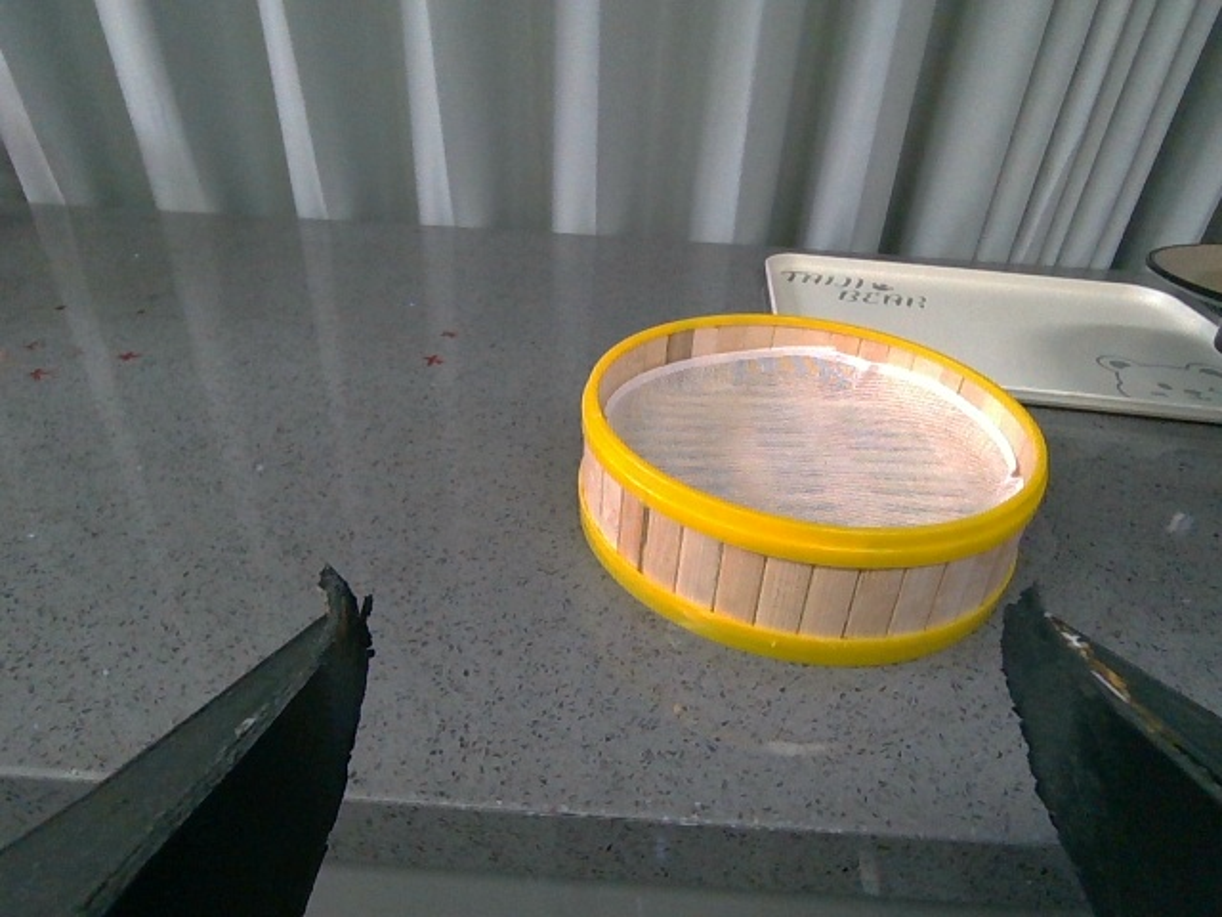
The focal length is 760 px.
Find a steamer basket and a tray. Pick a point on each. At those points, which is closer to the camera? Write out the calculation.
Steamer basket: at (799, 591), depth ≈ 29.2 cm
Tray: at (1096, 344), depth ≈ 63.3 cm
Compare the depths: 29.2 < 63.3
Closer to the camera: steamer basket
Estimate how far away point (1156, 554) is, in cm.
38.7
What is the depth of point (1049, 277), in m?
0.745
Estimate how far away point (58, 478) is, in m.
0.395
